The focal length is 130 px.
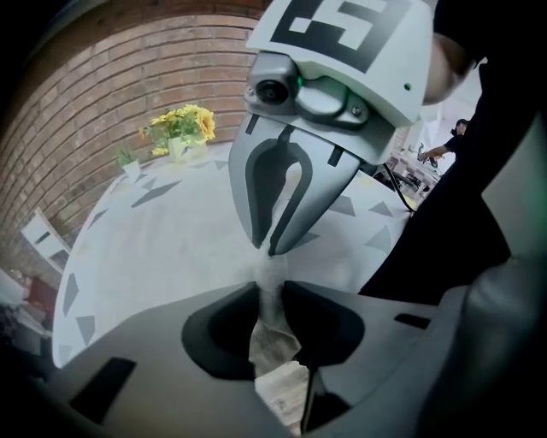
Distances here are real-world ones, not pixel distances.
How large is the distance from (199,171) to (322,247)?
12.59 inches

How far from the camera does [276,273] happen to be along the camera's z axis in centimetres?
11.0

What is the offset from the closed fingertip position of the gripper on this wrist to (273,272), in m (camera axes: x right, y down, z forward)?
(-0.005, -0.006, 0.000)

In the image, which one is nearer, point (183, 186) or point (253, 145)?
point (253, 145)

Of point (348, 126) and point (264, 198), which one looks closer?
point (348, 126)

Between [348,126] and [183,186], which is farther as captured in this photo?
[183,186]

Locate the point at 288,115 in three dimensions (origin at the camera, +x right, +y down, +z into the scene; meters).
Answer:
(0.014, -0.084, 0.088)

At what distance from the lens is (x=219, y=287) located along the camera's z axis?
0.372 ft

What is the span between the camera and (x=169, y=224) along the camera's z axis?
165mm

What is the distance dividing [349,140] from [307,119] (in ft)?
0.115

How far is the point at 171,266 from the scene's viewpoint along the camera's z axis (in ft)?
0.401

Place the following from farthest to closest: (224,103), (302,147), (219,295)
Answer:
(224,103), (302,147), (219,295)

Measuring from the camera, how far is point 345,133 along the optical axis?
7.6 centimetres

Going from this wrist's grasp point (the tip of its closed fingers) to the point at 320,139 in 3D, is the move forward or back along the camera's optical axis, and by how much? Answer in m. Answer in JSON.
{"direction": "back", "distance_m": 0.023}

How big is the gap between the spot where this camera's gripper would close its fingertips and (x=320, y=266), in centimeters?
5.2

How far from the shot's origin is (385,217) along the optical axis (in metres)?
0.194

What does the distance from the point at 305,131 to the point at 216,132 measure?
1.652 feet

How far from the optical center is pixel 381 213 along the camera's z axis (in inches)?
7.95

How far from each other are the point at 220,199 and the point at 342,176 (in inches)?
7.23

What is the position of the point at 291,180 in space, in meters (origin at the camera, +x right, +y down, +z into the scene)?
(0.044, -0.084, 0.267)

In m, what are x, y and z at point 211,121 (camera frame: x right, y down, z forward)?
(-0.186, -0.308, 0.323)

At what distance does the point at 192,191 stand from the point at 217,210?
0.289ft

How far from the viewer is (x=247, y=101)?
9.0cm

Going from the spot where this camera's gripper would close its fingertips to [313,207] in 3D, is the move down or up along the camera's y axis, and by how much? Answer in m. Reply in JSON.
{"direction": "up", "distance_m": 0.063}

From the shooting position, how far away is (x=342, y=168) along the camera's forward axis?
0.287 feet

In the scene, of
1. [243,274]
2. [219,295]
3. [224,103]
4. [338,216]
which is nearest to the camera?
[219,295]

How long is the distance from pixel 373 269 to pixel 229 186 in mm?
267
